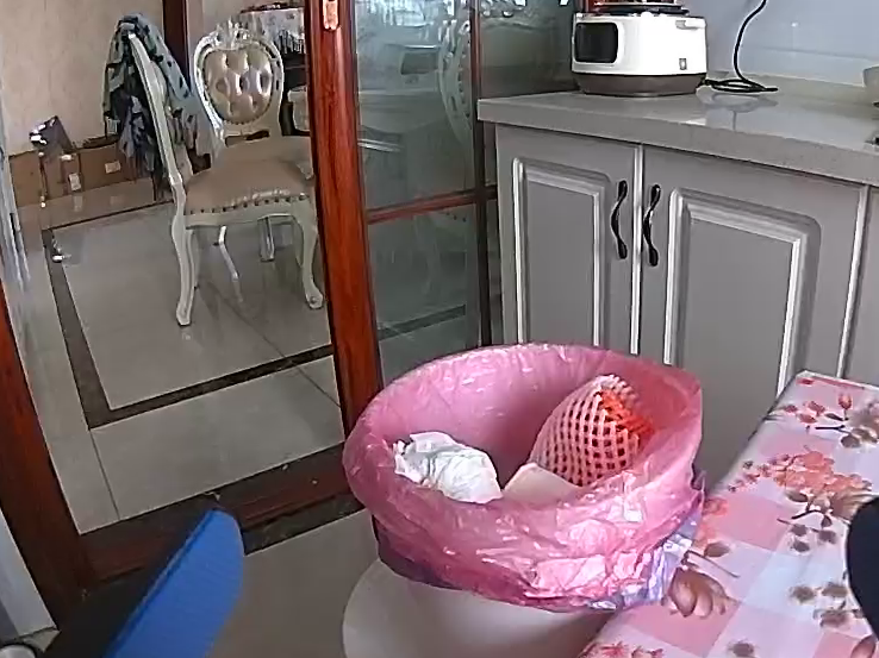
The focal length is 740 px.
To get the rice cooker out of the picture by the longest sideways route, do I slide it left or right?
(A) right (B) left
(B)
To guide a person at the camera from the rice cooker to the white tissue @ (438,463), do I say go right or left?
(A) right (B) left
(B)
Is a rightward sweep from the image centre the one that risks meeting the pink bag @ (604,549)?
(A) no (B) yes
(B)
